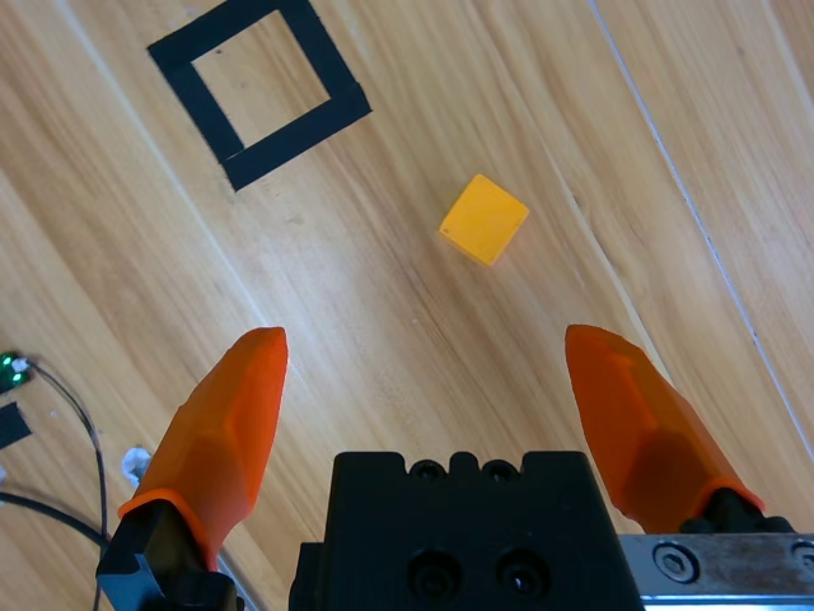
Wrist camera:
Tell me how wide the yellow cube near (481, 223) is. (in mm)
~39 mm.
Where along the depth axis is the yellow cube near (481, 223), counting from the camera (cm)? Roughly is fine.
~29 cm.
